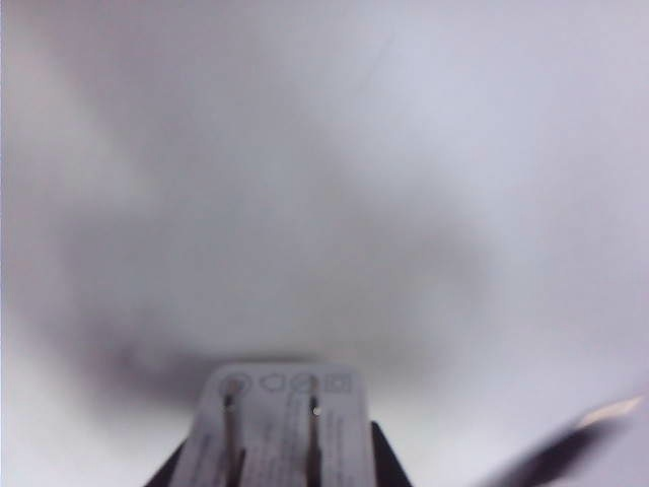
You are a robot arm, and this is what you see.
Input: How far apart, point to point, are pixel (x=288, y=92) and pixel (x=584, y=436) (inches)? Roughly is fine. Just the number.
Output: 5
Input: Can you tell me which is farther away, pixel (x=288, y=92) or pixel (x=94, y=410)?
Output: pixel (x=94, y=410)
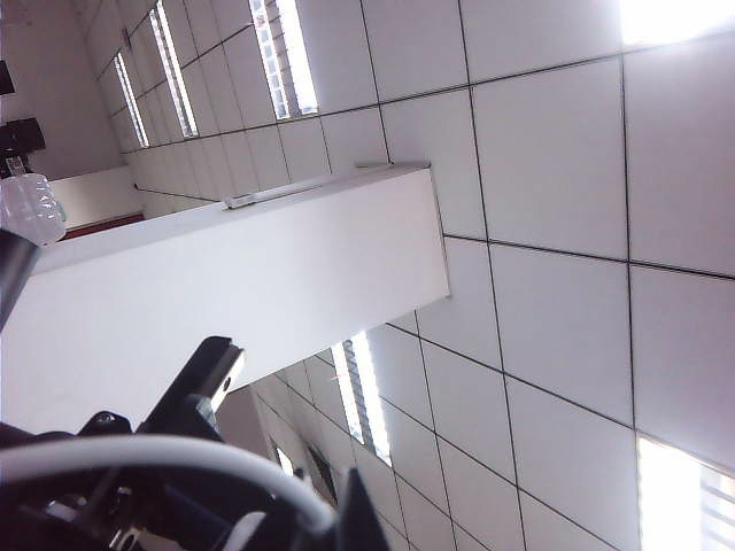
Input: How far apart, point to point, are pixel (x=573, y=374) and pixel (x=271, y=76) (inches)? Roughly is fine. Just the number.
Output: 86
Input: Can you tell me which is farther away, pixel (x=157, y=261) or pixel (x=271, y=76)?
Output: pixel (x=271, y=76)
